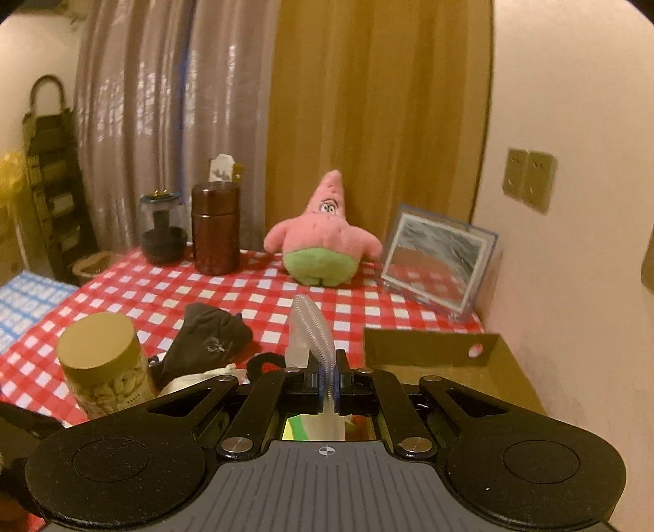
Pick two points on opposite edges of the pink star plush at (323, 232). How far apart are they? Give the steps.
Actual size ~ 16.3 cm
Edge pixels: (303, 212), (358, 267)
Size in pixels = sqrt((358 - 303)**2 + (267 - 212)**2) = 78 px
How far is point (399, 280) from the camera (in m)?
0.618
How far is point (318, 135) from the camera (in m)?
0.638
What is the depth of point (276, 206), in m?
0.725
